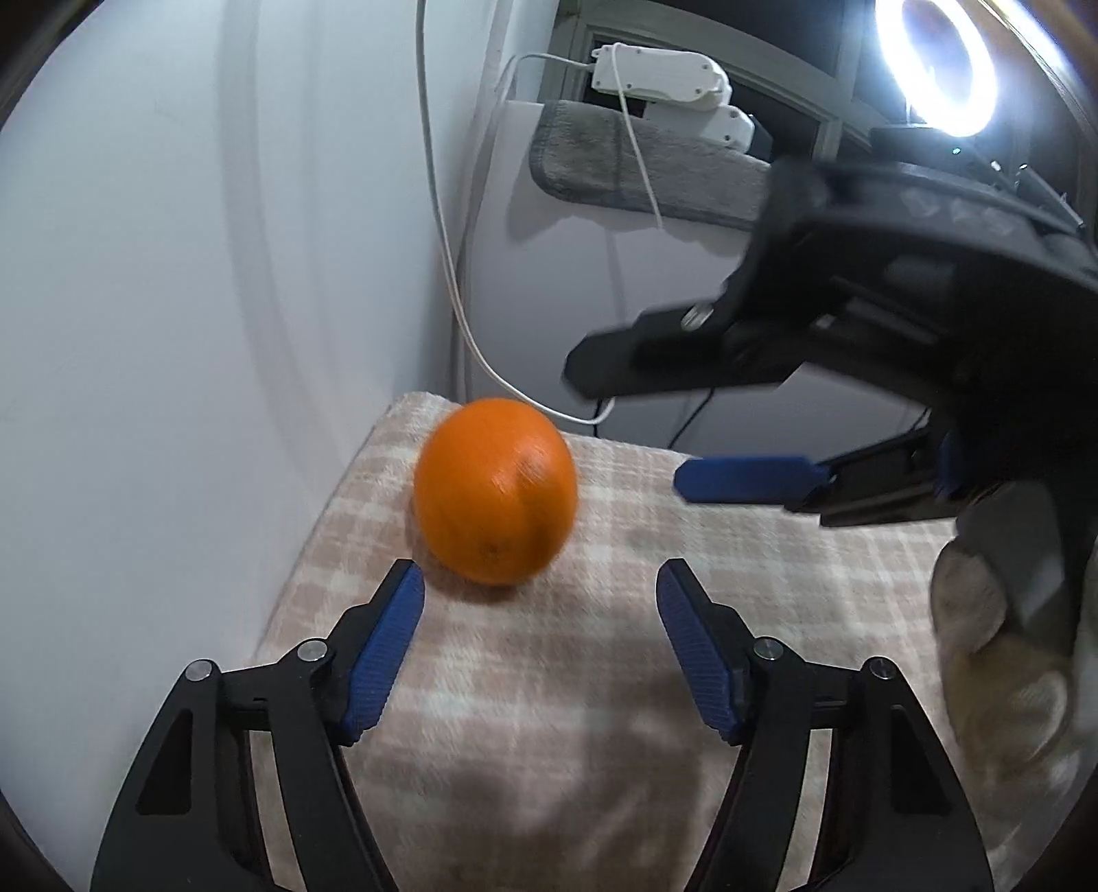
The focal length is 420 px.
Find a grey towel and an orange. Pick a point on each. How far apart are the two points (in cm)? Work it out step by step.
Grey towel: pixel (581, 153), depth ≈ 26.1 cm
Orange: pixel (497, 493), depth ≈ 13.5 cm
Gap across the image ≈ 24.7 cm
Depth gap = 26.1 - 13.5 = 12.6 cm
Straight-line distance = sqrt(gap across the image^2 + depth gap^2) = sqrt(24.7^2 + 12.6^2) = 27.7 cm
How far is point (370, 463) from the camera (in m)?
0.202
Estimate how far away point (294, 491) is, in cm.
14.9
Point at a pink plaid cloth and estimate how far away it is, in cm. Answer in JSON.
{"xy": [539, 748], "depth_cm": 11.8}
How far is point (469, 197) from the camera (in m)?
0.295
